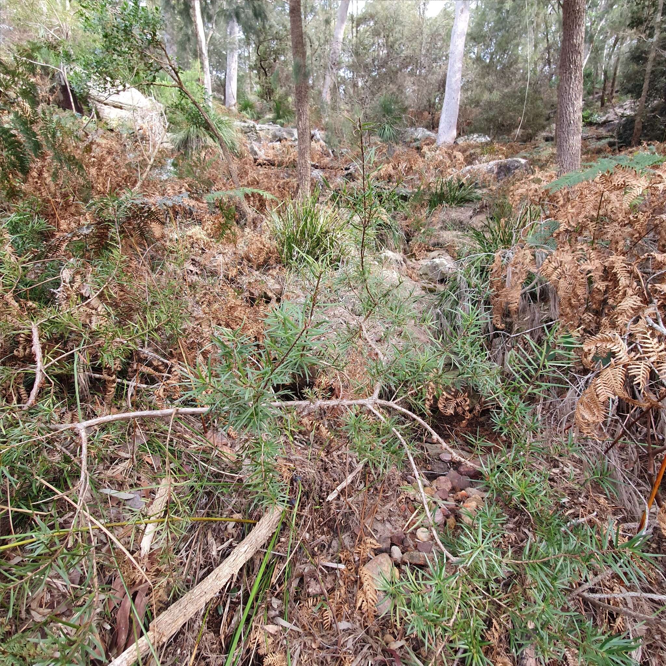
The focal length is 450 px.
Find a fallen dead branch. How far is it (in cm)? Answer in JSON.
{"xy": [278, 405], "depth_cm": 125.8}
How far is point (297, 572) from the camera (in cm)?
140.9
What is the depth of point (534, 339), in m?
1.854
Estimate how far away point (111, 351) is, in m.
1.472
